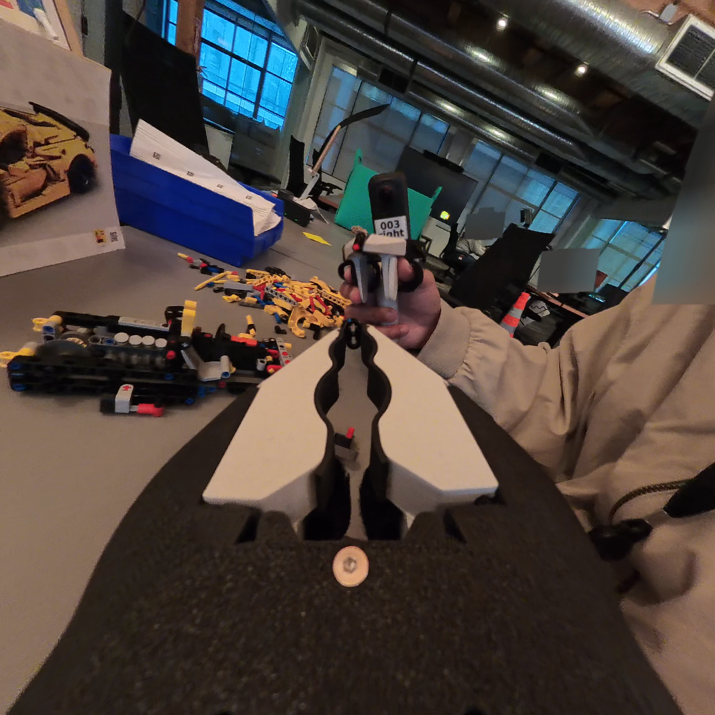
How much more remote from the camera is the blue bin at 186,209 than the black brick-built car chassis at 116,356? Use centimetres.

Something like 22.9 centimeters.

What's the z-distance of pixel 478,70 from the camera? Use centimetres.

It's roughly 405.0 centimeters from the lens.

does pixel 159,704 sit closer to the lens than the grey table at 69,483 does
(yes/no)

Yes

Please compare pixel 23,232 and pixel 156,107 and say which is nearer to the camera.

Pixel 23,232, by the look of it.

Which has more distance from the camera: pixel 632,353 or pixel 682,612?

Pixel 632,353 is more distant.

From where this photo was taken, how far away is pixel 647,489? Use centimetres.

About 25.1 centimeters.

